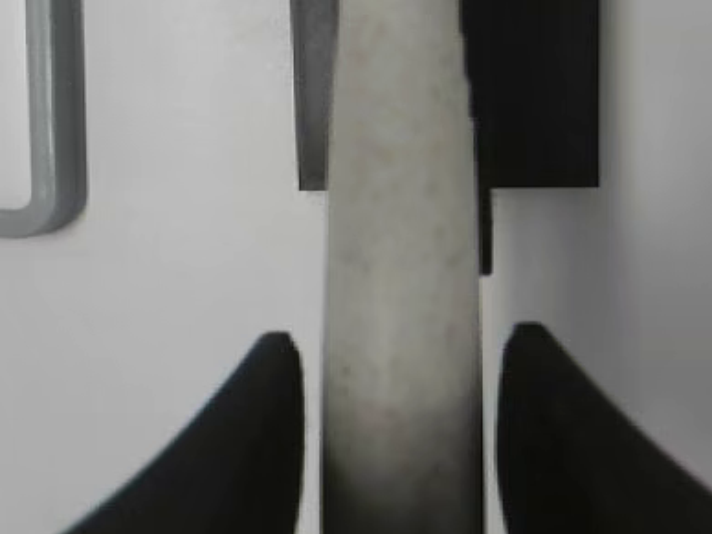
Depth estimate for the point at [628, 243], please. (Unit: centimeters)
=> Close to 23.2 cm.
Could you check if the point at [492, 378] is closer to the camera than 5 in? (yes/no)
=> no
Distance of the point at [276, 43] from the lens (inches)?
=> The camera is 9.2 in from the point at [276, 43].
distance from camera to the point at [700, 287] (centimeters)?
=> Roughly 23.2 cm.
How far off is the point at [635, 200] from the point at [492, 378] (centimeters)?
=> It comes to 6.1 cm.
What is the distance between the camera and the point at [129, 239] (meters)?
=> About 0.250 m from the camera.
